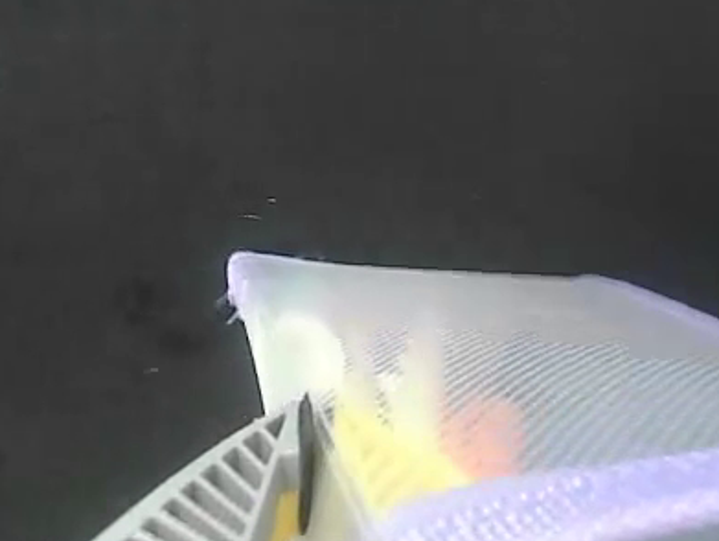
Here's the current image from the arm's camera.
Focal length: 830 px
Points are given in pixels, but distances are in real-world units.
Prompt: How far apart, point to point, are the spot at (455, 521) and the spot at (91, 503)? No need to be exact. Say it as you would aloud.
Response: one hundred ninety-three millimetres

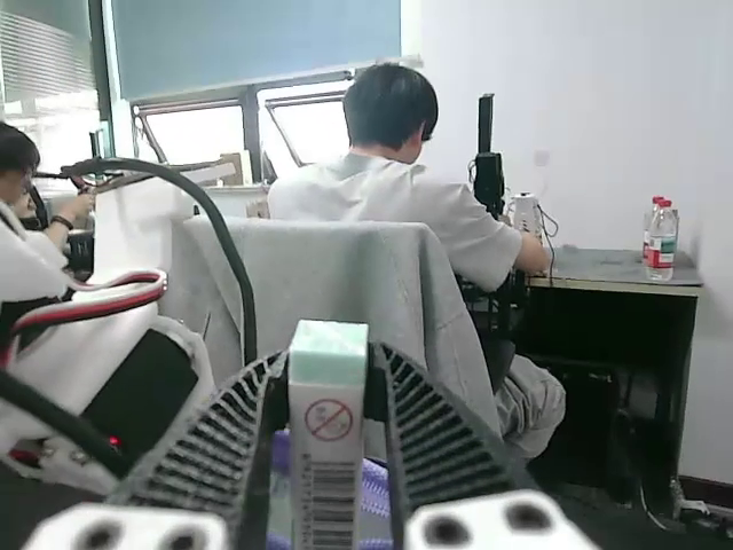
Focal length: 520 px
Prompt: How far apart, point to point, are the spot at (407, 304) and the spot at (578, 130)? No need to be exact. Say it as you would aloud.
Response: one thousand two hundred sixty-eight millimetres

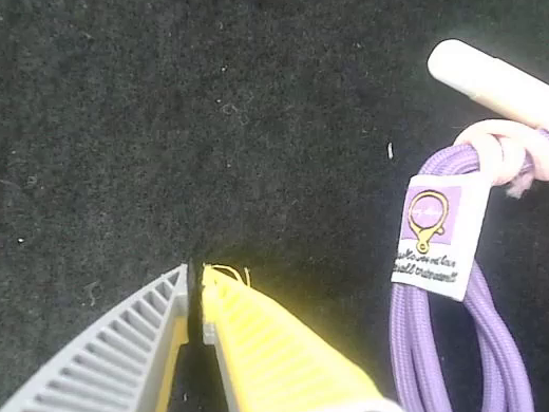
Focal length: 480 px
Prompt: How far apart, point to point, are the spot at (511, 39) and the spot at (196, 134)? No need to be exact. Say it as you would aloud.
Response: one hundred millimetres

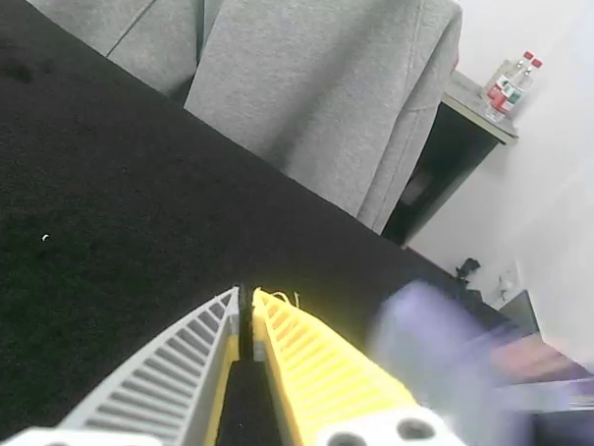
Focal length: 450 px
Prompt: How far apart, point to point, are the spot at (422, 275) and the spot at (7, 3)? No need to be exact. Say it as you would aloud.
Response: five hundred ten millimetres

